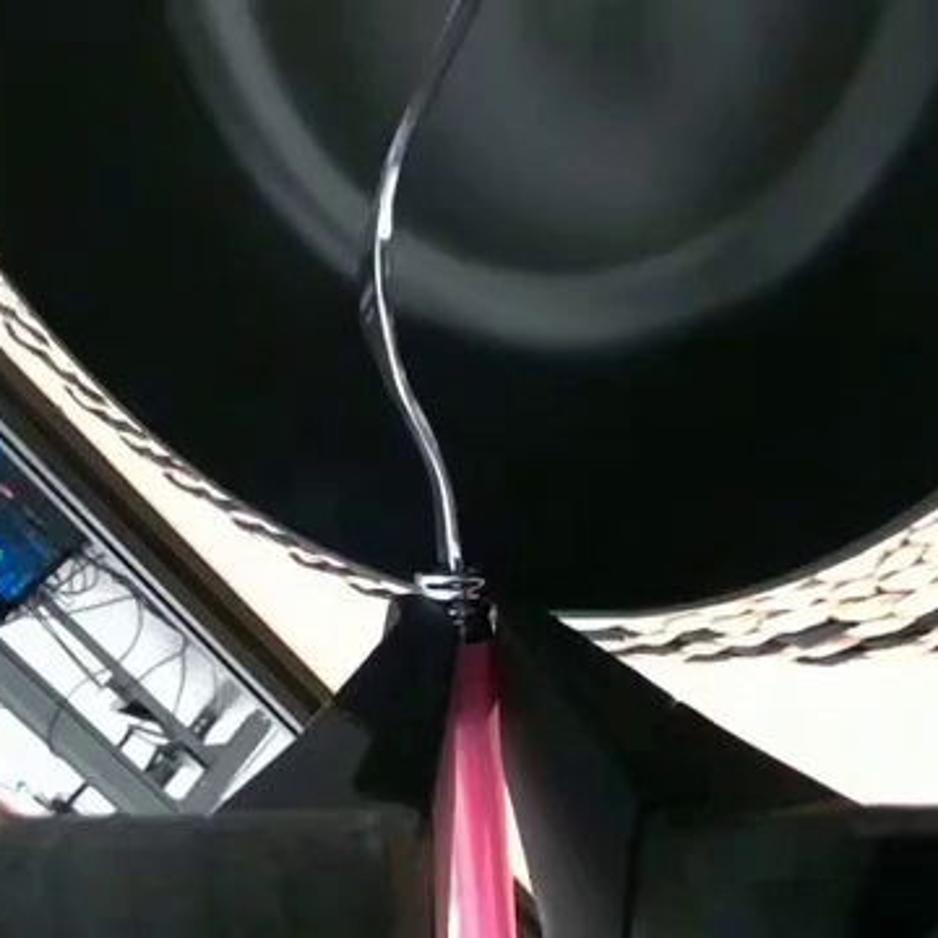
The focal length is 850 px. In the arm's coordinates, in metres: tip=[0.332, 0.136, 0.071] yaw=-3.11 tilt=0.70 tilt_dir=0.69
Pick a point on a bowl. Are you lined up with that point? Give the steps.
Bowl: pixel (723, 261)
Spot straight below the gripper: (587, 459)
Offset right in the picture ≈ 0.007 m
Offset up in the picture ≈ 0.024 m
Picture right, in the arm's axes = (cos(yaw), sin(yaw)) = (cos(-3.11), sin(-3.11)) = (-1.000, -0.032)
Picture up, in the arm's axes = (-sin(yaw), cos(yaw)) = (0.032, -1.000)
Move = offset right × picture right + offset up × picture up = 0.007 × (-1.000, -0.032) + 0.024 × (0.032, -1.000) = (-0.006, -0.024) m
New position = tip + move = (0.332, 0.136) + (-0.006, -0.024) = (0.326, 0.112) m
Distance to move = √((-0.006)² + (-0.024)²) = 0.025 m
Lined up (within 0.02 m)? 0.025 ≥ 0.02, so no
